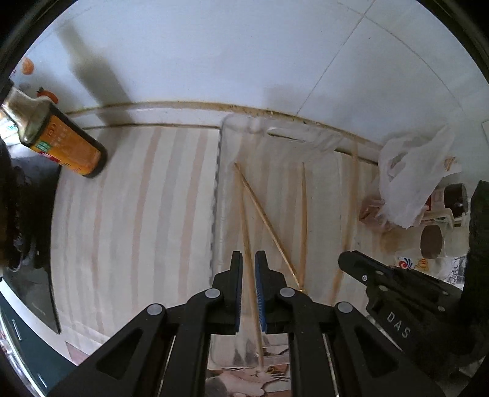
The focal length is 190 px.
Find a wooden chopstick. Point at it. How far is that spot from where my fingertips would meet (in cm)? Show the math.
Where the fingertips would meet: pixel (245, 256), depth ~ 13.1 cm
Wooden chopstick: pixel (259, 207), depth ~ 26.7 cm
Ahead = object depth - fingertip depth = 26.7 - 13.1 = 13.6 cm
Right of the fingertips ~ 1.9 cm
Down from the fingertips ~ -3.5 cm
Straight-line distance = sqrt(ahead**2 + right**2 + down**2) = sqrt(13.6**2 + 1.9**2 + (-3.5)**2) = 14.2 cm
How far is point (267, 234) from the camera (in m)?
0.27
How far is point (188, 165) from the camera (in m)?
0.27
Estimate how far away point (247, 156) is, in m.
0.28
